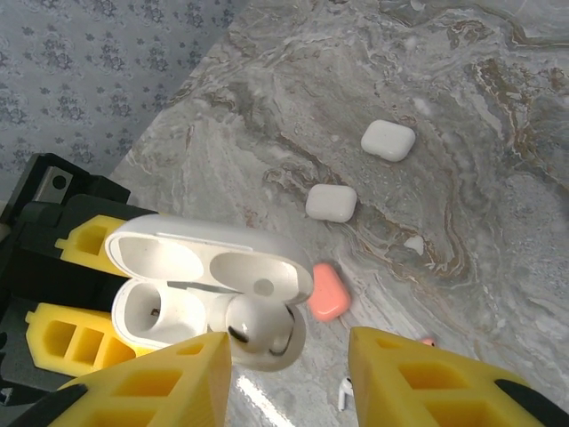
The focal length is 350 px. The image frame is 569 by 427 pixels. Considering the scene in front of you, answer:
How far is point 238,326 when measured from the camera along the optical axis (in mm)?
97

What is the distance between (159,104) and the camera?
2.362 ft

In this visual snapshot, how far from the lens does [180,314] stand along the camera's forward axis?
106 mm

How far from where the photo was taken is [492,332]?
0.311 meters

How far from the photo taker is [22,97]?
1.804 feet

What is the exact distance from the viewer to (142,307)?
0.110m

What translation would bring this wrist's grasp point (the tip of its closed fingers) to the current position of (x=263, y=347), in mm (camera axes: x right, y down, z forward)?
(-7, 2, 5)

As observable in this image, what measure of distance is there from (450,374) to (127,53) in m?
0.727

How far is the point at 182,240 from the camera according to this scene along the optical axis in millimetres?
91

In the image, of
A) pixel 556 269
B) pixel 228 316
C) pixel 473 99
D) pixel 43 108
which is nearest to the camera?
pixel 228 316

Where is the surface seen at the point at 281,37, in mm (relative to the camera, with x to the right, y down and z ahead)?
(-7, -302, 593)

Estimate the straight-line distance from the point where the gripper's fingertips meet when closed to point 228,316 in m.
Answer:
0.019

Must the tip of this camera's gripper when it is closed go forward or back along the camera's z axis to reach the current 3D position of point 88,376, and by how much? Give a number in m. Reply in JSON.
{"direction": "back", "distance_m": 0.026}

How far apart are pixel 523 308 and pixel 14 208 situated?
375mm

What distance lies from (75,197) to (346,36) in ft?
1.673

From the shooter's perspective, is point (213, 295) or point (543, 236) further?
point (543, 236)

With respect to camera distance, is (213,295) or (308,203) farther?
(308,203)

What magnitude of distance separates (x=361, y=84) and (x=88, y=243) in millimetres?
441

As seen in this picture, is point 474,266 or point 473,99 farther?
point 473,99

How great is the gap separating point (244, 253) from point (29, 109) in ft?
2.137

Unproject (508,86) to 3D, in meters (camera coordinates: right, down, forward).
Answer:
(0.255, -0.146, 0.393)

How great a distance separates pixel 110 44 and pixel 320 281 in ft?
1.828

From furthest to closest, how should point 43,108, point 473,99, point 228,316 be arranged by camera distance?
point 43,108
point 473,99
point 228,316

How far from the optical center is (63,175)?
0.504 ft

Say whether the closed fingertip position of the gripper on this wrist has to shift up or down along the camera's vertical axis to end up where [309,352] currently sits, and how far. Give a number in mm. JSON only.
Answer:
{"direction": "down", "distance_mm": 113}

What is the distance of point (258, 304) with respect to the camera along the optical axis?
0.098 metres

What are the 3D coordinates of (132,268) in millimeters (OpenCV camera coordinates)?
(-46, 16, 103)
